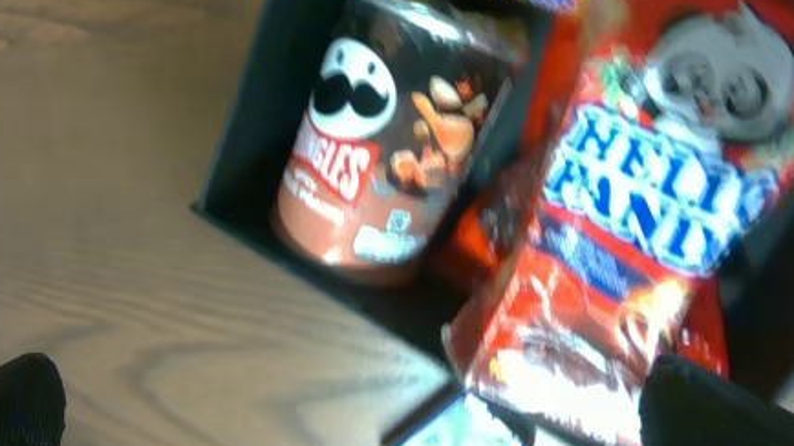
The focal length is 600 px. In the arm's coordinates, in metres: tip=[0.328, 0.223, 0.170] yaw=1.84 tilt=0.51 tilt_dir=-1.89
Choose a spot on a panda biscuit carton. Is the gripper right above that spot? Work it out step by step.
Panda biscuit carton: at (763, 37)
Spot straight below the gripper: (502, 232)
Gap right in the image ≈ 0.065 m
Gap up in the image ≈ 0.062 m
Image right, in the arm's axes = (cos(yaw), sin(yaw)) = (cos(1.84), sin(1.84)) = (-0.266, 0.964)
Image up, in the arm's axes = (-sin(yaw), cos(yaw)) = (-0.964, -0.266)
Move = gap right × image right + gap up × image up = 0.065 × (-0.266, 0.964) + 0.062 × (-0.964, -0.266) = (-0.077, 0.046) m
New position = tip + move = (0.328, 0.223) + (-0.077, 0.046) = (0.251, 0.269) m
Length of the move = √((-0.077)² + 0.046²) = 0.090 m
Lined up (within 0.02 m)? 0.090 ≥ 0.02, so no
